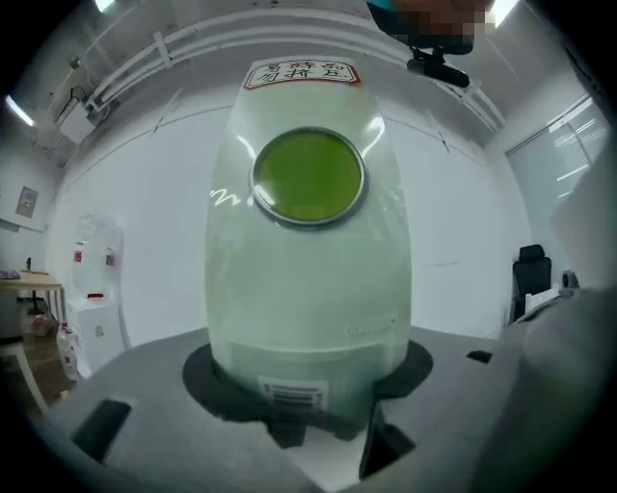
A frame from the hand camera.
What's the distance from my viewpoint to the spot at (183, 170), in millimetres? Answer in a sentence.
Relative to the camera, the spot at (183, 170) sits at a depth of 599 millimetres.
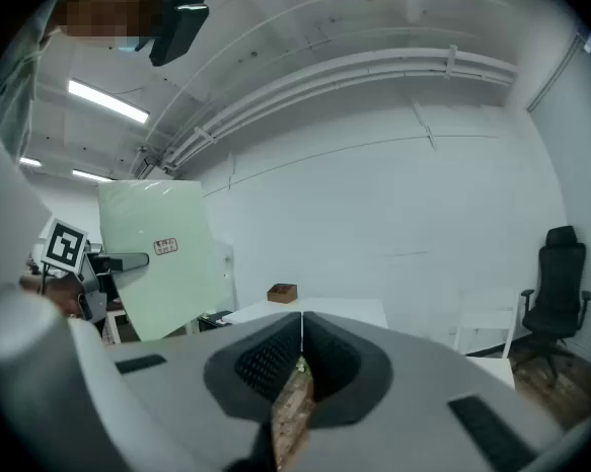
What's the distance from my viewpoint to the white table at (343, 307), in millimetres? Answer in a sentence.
Relative to the camera, the white table at (343, 307) sits at a depth of 944 millimetres.
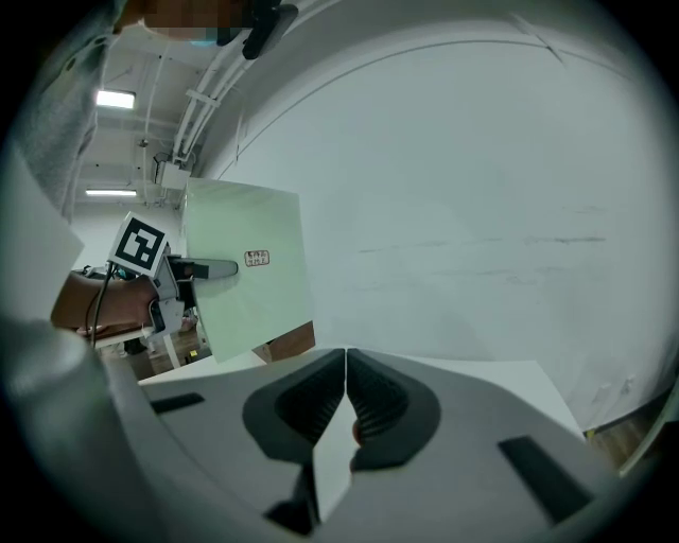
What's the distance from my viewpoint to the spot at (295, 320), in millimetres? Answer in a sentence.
Relative to the camera, the spot at (295, 320) sits at a depth of 365 millimetres.
